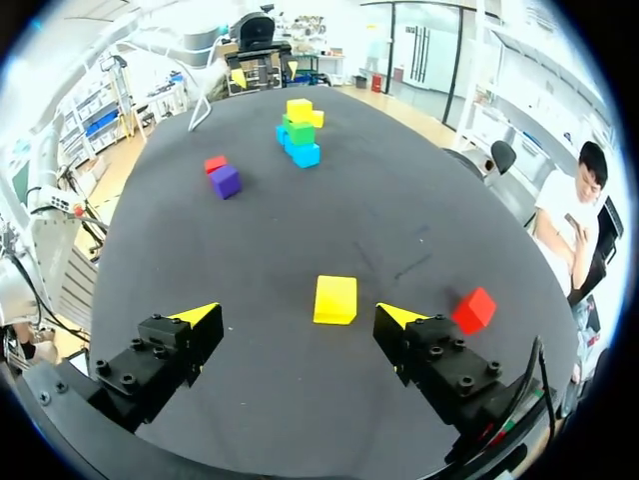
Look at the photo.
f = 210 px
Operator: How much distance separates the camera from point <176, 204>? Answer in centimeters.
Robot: 26.2 centimeters
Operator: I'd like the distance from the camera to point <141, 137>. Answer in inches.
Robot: 99.1 inches
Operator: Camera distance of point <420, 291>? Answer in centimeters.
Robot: 17.9 centimeters
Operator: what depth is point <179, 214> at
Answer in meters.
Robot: 0.249 meters
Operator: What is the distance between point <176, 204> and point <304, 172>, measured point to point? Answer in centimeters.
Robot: 19.4 centimeters
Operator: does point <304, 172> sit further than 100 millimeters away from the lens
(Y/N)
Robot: Y
